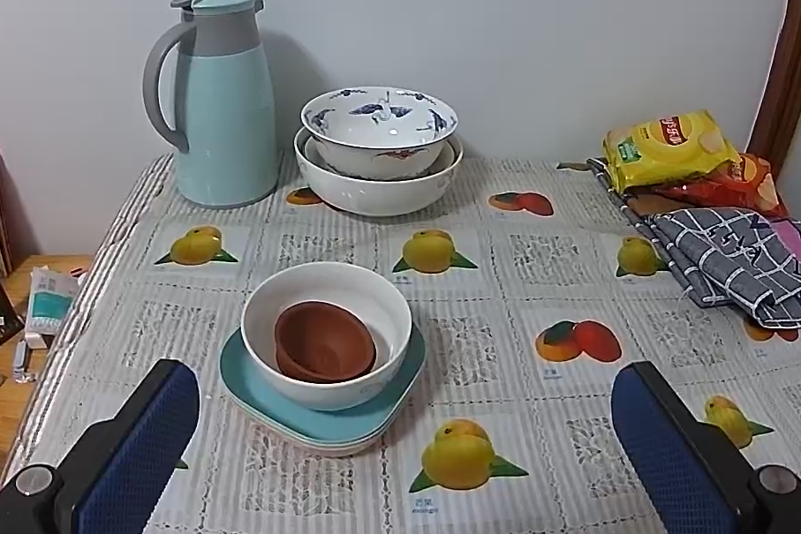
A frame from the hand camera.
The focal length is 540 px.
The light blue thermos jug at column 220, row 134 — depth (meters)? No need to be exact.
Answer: 0.56
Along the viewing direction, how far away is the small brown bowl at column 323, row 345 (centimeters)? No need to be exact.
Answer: 38
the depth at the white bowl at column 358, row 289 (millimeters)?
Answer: 418
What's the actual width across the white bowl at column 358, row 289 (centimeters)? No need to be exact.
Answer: 12
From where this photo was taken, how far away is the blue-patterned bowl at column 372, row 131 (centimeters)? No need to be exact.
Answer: 68
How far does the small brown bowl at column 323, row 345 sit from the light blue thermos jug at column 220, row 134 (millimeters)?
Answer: 292
